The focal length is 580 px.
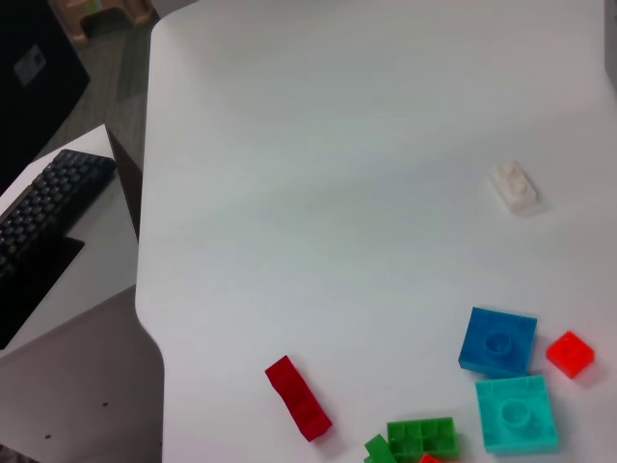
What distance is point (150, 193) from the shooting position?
474 millimetres

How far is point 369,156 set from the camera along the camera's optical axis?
414 mm

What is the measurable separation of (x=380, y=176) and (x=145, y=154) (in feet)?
0.732

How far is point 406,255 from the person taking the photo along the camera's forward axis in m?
0.352

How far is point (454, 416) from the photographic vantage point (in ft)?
0.940

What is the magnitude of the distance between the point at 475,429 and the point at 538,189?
0.489ft

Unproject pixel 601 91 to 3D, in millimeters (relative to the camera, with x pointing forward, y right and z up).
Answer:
(377, 183, 92)

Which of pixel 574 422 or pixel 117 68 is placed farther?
pixel 117 68

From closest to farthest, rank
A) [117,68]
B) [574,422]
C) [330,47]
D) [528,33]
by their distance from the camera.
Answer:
[574,422] → [528,33] → [330,47] → [117,68]

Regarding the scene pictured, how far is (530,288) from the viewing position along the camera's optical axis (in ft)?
1.023

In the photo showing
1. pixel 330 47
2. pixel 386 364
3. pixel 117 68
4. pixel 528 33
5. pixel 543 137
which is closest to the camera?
pixel 386 364

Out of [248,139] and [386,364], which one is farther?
[248,139]

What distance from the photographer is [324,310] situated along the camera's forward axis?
1.146ft

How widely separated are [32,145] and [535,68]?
65.4cm

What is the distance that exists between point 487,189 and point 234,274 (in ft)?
0.563

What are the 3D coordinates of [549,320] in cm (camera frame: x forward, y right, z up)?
(29.8, 11.9, -4.3)

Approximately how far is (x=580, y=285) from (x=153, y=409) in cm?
71.8

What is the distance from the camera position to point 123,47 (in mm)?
2379

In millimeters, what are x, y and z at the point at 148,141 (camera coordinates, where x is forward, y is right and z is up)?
(519, -146, 83)

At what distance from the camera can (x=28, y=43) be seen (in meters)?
0.747

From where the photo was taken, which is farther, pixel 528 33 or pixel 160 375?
pixel 160 375

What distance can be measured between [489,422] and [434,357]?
46 mm

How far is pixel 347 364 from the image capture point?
323 mm
